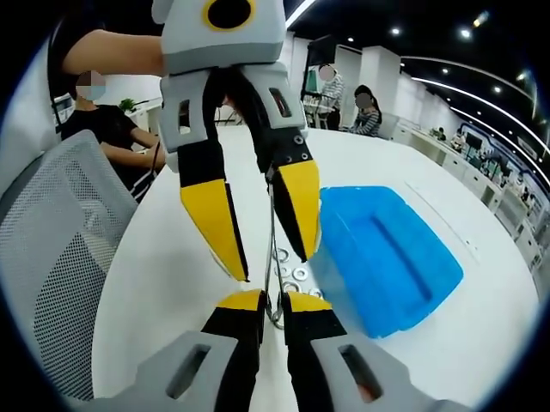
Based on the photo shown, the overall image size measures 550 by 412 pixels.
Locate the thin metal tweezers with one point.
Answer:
(272, 215)

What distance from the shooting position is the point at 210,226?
7.4 centimetres

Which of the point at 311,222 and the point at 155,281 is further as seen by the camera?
the point at 155,281

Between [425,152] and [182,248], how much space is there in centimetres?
374.2

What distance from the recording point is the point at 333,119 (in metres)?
2.202

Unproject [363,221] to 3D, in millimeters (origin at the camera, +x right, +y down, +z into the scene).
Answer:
(126, 16, 241)

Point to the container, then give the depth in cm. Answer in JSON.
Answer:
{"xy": [387, 257], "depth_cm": 18.8}

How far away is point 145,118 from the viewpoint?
8.036 ft

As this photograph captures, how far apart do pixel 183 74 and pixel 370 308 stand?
0.221m

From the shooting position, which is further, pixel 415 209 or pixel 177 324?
pixel 415 209

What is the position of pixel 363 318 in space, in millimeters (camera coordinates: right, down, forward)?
(78, 98, 128)

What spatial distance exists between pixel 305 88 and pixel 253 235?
1.927 m

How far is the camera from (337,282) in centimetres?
16.5

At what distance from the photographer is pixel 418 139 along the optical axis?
7.242 ft

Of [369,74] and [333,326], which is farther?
[369,74]

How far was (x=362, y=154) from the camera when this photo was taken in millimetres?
511

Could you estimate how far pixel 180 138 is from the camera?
0.077m

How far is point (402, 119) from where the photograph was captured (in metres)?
3.612
